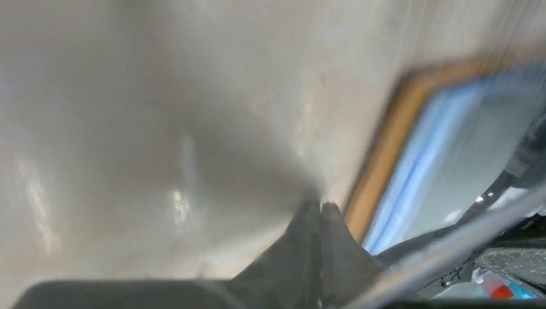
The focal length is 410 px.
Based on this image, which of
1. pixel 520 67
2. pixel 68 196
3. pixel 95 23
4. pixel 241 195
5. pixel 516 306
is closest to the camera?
pixel 516 306

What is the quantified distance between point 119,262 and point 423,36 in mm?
104

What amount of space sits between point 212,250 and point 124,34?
79mm

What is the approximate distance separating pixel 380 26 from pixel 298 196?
0.06 meters

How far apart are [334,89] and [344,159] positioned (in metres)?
0.03

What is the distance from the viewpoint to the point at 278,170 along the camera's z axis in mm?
122

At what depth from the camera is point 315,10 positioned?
0.09 meters

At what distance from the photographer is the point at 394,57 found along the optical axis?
112 millimetres

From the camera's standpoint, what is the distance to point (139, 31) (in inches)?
2.95

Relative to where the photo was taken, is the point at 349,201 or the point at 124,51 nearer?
the point at 124,51

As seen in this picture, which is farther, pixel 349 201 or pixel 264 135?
pixel 349 201

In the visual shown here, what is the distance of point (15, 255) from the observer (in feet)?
0.32

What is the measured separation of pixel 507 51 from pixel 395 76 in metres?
0.06

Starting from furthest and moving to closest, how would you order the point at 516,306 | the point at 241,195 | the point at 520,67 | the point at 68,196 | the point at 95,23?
the point at 520,67 > the point at 241,195 > the point at 68,196 > the point at 95,23 > the point at 516,306

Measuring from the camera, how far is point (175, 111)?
0.09 m

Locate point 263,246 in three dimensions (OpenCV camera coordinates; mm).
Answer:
(-3, 33, 147)

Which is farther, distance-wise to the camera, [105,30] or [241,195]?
[241,195]

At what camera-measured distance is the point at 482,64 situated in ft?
0.45

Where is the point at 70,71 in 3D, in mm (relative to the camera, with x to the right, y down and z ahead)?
(-34, -14, 74)

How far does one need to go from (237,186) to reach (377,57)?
0.05 metres

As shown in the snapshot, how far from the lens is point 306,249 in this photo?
0.325ft

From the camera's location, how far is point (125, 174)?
9.5 centimetres

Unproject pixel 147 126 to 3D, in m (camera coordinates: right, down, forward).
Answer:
(-0.026, -0.006, 0.089)
